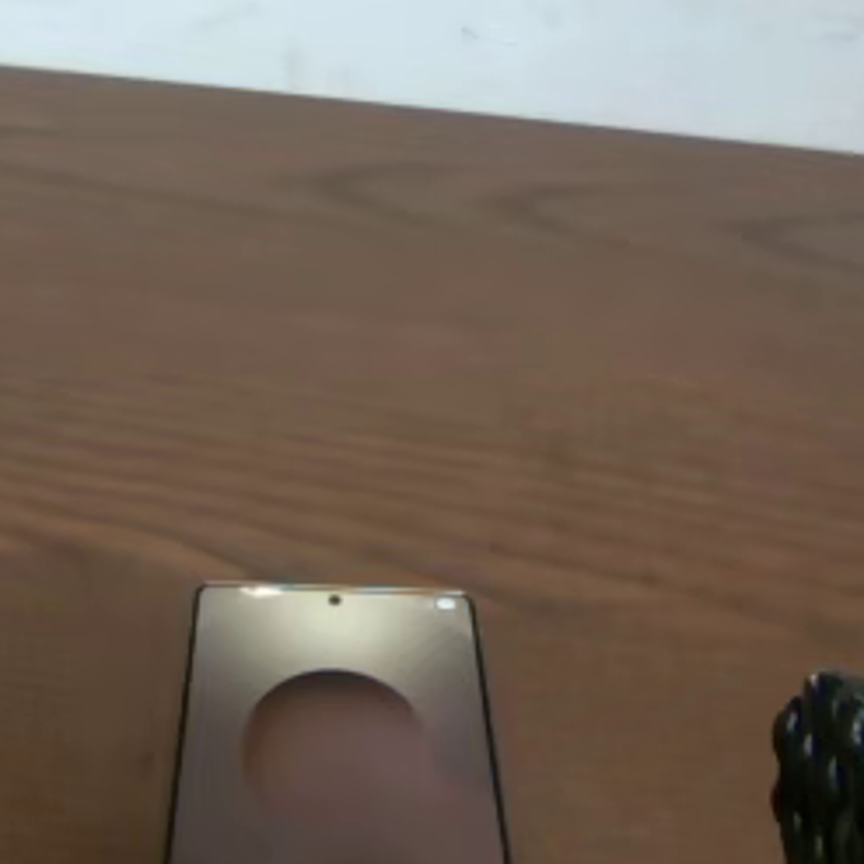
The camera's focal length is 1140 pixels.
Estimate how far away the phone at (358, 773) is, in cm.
27.6
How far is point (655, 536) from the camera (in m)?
0.35
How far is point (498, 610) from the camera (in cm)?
32.3
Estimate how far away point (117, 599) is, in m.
0.32
